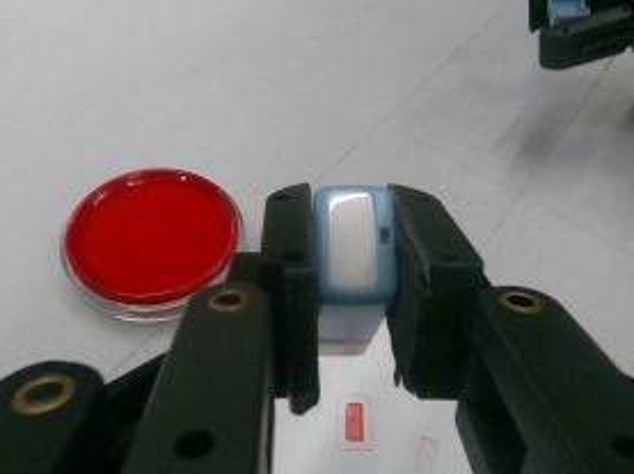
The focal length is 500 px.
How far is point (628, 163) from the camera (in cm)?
30.2
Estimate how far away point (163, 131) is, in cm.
27.9
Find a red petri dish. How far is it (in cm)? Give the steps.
Pixel: (154, 230)
Endpoints: (84, 295), (214, 186)
Apparent size = sqrt((214 - 84)**2 + (295 - 186)**2) = 170 px
Real size ~ 7.7 cm
Depth = focal length * real size / apparent size = 500 * 7.7 / 170 = 22.6 cm
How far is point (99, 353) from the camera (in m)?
0.20
